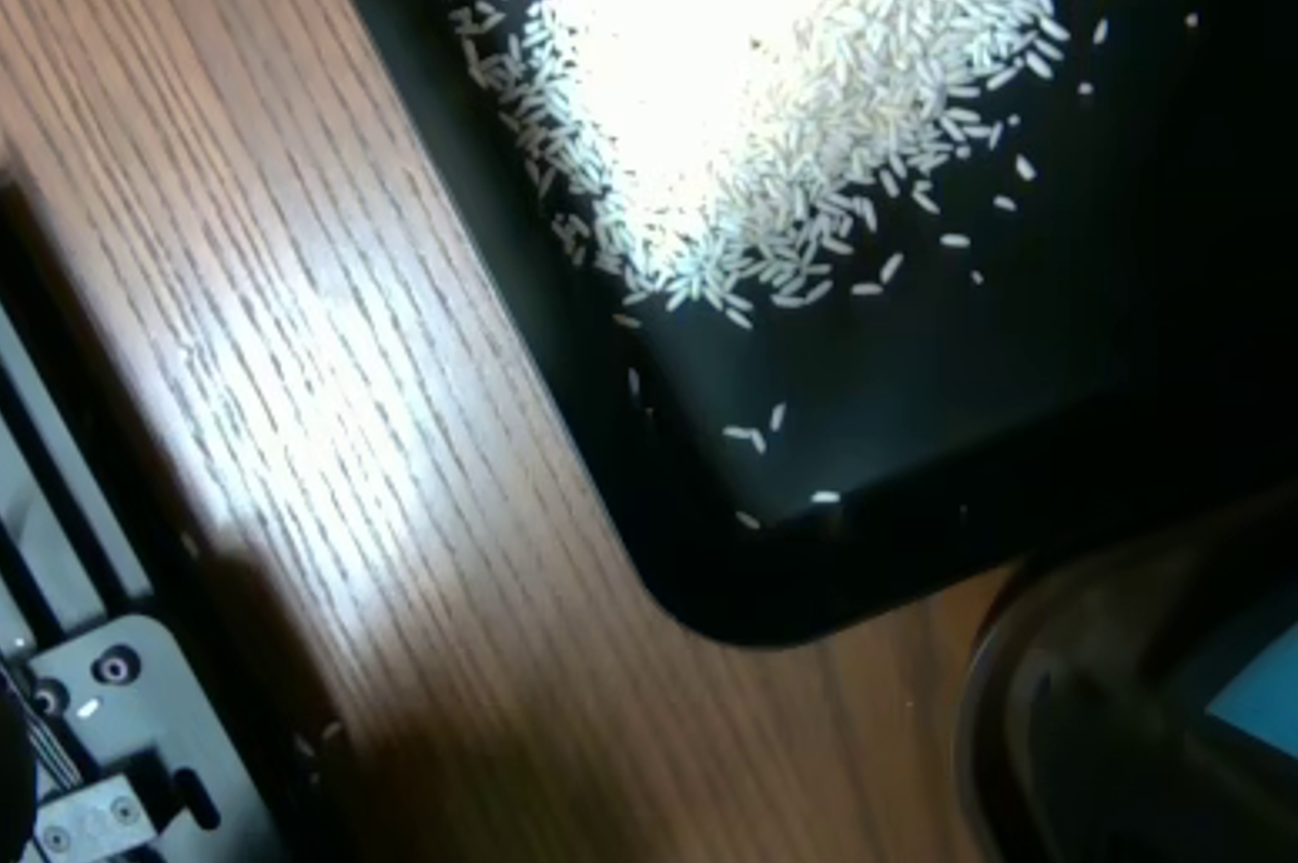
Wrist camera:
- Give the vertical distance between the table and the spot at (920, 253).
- Its height is 0.0 cm.
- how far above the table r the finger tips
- The tips are 15.0 cm up.
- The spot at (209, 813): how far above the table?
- Its height is 2.7 cm.
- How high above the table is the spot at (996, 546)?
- It's 3.1 cm up.
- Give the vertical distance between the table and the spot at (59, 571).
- It's 2.2 cm up.
